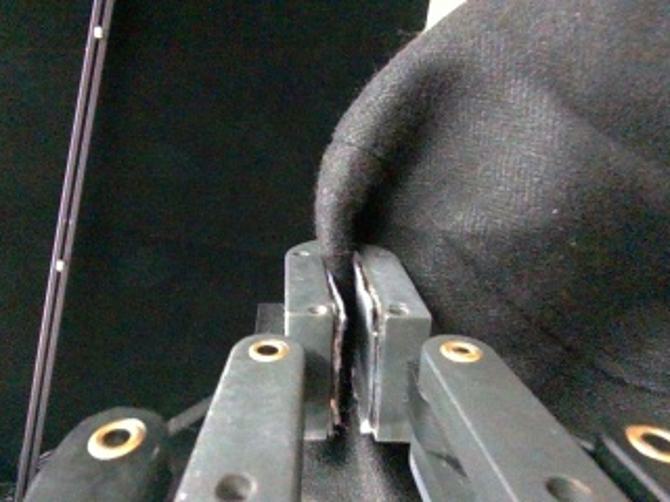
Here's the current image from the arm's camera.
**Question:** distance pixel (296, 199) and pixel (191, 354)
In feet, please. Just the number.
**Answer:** 1.8

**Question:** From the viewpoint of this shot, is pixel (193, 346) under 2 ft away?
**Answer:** Nope

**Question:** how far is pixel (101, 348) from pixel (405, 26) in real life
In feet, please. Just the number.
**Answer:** 4.1

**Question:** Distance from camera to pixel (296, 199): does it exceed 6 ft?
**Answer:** Nope

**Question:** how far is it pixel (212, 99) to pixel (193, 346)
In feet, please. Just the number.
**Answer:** 2.3

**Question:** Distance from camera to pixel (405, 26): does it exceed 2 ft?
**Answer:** Yep

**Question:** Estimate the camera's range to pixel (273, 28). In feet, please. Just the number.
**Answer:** 3.9

